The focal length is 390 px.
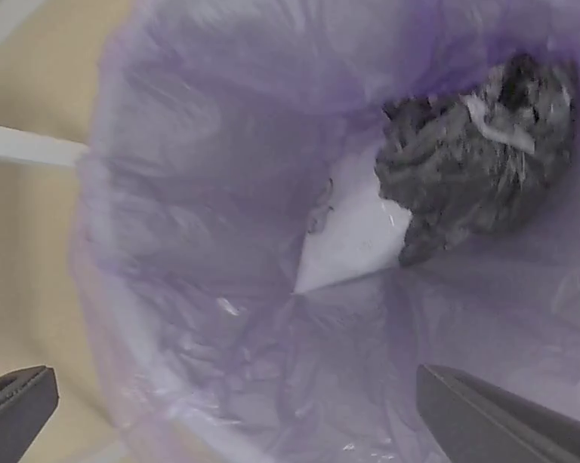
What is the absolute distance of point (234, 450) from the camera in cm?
13.0

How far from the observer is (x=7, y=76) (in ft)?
1.697

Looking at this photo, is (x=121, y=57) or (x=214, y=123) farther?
(x=214, y=123)

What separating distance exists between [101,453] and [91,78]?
0.475 m

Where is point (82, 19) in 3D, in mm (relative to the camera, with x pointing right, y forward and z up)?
(-290, 455, 299)

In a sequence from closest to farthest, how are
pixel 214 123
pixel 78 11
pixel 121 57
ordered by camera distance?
pixel 121 57, pixel 214 123, pixel 78 11

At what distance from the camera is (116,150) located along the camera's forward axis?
0.148 m

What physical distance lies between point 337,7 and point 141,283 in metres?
0.144

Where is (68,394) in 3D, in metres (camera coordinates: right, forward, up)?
(-0.305, 0.488, -0.243)

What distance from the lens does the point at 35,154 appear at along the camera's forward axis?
0.991 feet

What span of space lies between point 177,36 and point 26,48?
0.562 m

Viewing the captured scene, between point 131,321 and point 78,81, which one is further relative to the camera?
point 78,81

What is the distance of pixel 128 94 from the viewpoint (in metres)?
0.145

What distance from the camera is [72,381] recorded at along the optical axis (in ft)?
1.577

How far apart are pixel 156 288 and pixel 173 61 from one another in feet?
0.311

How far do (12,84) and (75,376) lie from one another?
18.74 inches

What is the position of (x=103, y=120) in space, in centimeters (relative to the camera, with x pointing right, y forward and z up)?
(-7.5, 14.3, 4.4)

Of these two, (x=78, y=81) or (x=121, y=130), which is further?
(x=78, y=81)

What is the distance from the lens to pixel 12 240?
0.517 m

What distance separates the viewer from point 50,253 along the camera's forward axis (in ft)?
1.594

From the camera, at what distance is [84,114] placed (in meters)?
0.467

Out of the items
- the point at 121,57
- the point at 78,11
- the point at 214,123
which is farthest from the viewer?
the point at 78,11

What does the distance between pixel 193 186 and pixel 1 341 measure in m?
0.599
